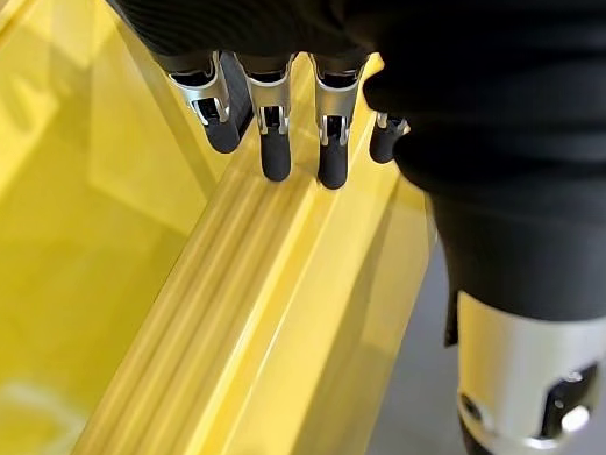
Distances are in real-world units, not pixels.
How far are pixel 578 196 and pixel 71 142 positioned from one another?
49.8 centimetres

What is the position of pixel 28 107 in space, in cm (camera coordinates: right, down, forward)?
(-29.4, -12.8, 38.7)

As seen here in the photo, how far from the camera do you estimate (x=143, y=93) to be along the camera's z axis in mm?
495

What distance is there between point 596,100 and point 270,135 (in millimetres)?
119

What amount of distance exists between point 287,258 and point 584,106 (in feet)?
0.411

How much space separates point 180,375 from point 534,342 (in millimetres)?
124

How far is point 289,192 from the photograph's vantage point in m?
0.163

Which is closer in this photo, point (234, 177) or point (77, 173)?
point (234, 177)

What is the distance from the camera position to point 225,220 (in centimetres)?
16.3

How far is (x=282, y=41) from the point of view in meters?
0.078

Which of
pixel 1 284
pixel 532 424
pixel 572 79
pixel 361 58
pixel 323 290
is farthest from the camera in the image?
pixel 1 284

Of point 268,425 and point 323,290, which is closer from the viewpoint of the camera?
point 268,425

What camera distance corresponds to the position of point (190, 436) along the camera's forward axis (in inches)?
5.19

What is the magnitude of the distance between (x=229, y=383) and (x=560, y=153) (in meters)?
0.133

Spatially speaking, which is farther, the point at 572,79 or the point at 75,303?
the point at 75,303

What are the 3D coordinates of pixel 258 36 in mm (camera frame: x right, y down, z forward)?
(-10, -41, 79)

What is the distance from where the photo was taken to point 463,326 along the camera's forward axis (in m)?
0.070

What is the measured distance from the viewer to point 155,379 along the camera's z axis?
0.468 ft

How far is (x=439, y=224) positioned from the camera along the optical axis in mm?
65

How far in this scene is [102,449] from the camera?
0.136m

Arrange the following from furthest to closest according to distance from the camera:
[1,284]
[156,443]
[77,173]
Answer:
[77,173] > [1,284] > [156,443]

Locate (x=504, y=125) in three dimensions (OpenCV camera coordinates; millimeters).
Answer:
(27, -14, 50)

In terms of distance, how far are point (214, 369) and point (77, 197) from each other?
0.393m
